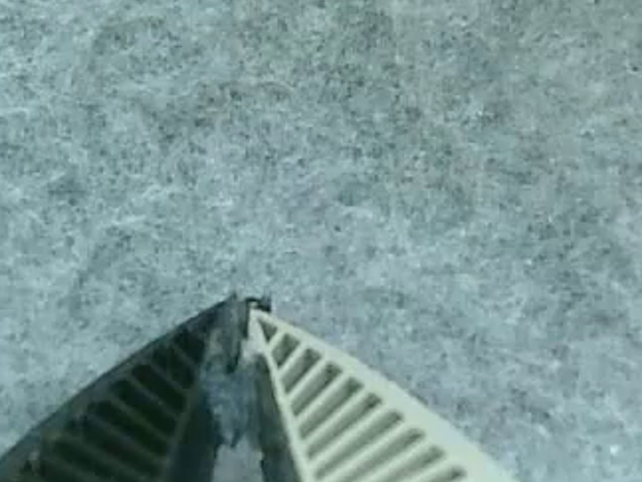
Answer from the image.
1. What's the z-distance of the point at (169,377) from the camera? No need to be exact. Don't use digits.
Four inches
2. Is the gap between the camera and the point at (518,94) smaller than 11 inches? True or false?
True
3. ok so the point at (193,445) and the point at (363,177), which one is further away from the camera in this shot
The point at (363,177)
4. Depth reading at the point at (472,280)? No need to be exact. Don't use digits.
Five inches
5. Tell me the distance between the camera and the point at (393,153). No need to be exact. Don't use digits.
Five inches
6. How far apart, point to point, are the point at (169,377) and the point at (502,312)? No need to be exact. Don't use digits.
Two inches
7. Depth to the point at (502,312), please. No need to be exact. Don't use digits.
Five inches
